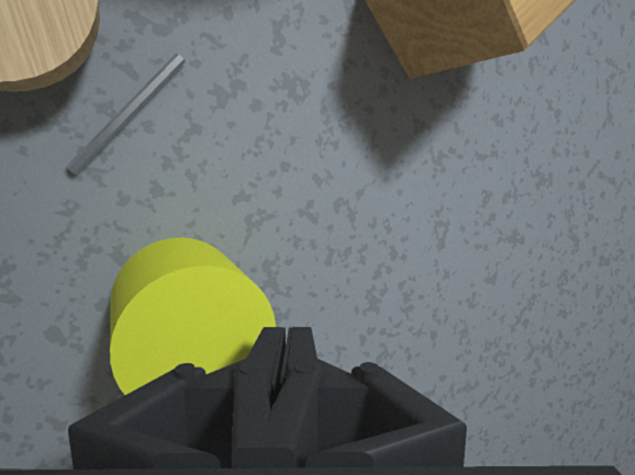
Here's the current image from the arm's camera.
The block seen at [467, 13] — depth?
Around 15.4 centimeters.
depth from camera for the point at [85, 217]
It's roughly 16.0 centimeters from the lens.
Distance, the block seen at [467, 13] to the point at [485, 286]?
It comes to 15.6 centimeters.
If you stretched a string from the point at [85, 217] straight to the cylinder seen at [181, 312], how long would it be?
Close to 6.0 centimeters.
I'd like the distance from the camera to the cylinder seen at [181, 312].
Estimated at 13.2 centimeters.
is the point at [468, 303] nearer to camera compared to the point at [55, 42]
no
distance camera the point at [512, 463]
The camera is 29.6 centimeters from the point at [512, 463].
